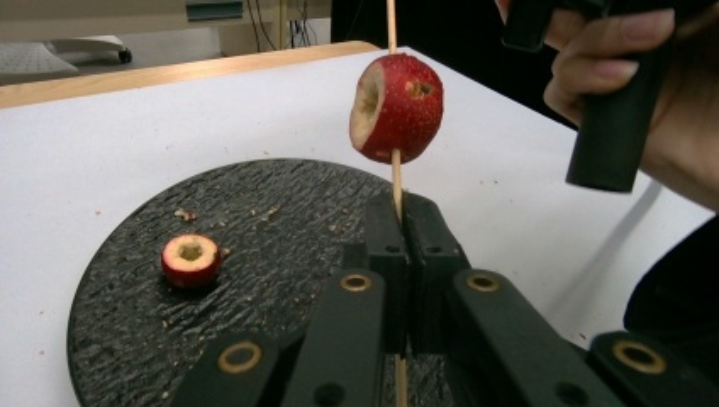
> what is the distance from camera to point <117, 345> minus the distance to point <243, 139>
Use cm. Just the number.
-16.8
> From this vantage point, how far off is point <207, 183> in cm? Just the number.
25.0
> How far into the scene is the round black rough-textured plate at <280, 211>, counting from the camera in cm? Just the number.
25.3
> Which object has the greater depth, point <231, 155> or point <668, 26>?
point <231, 155>
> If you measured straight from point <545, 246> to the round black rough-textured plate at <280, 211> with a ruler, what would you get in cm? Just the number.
20.1
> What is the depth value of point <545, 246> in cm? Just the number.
28.2
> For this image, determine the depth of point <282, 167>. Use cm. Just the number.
27.5
